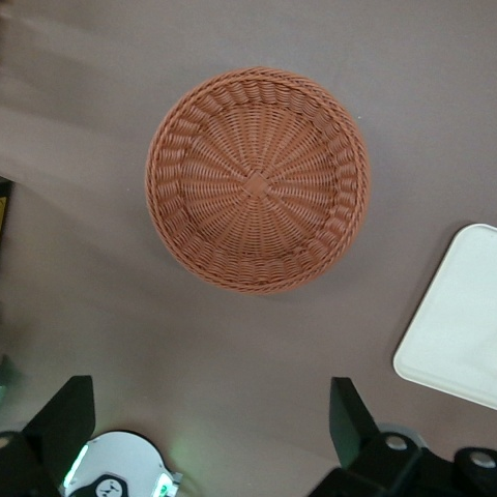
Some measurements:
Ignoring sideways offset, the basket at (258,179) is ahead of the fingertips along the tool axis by 41.7 cm.
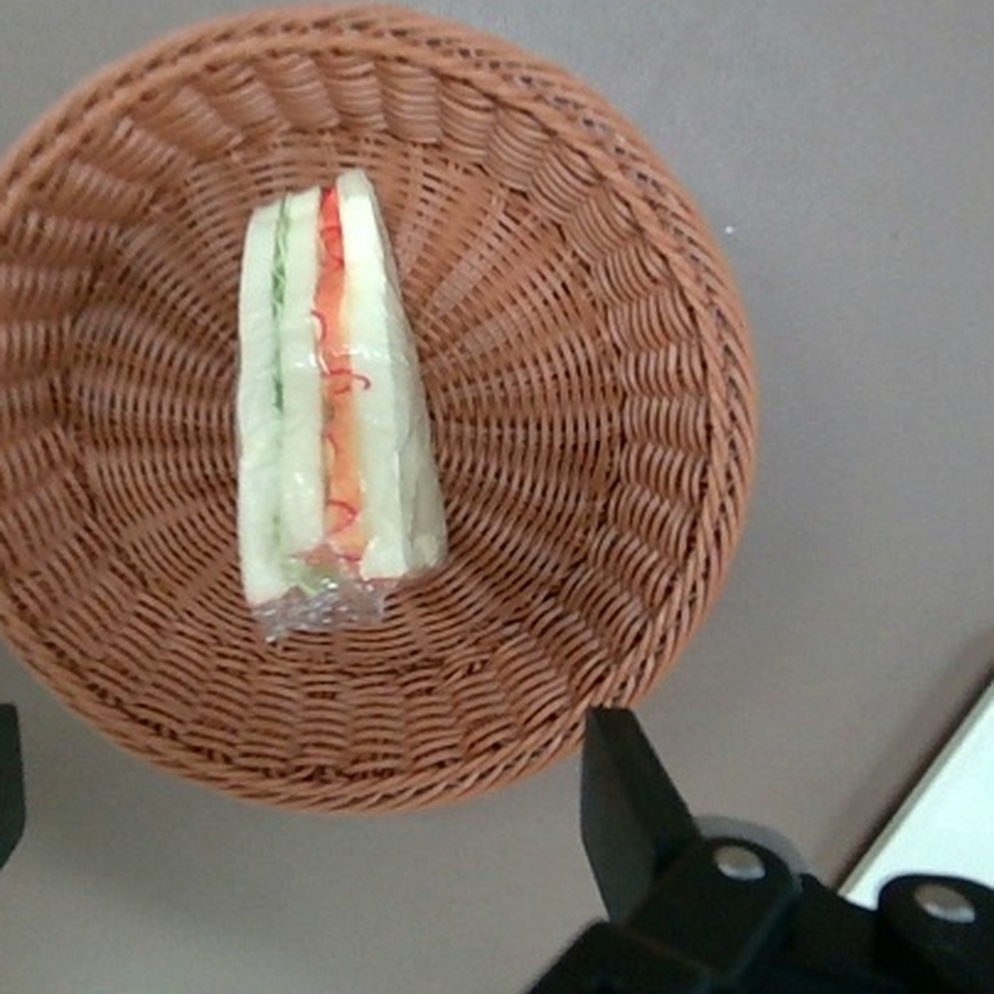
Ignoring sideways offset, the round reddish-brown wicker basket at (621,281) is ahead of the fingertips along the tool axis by 18.9 cm.
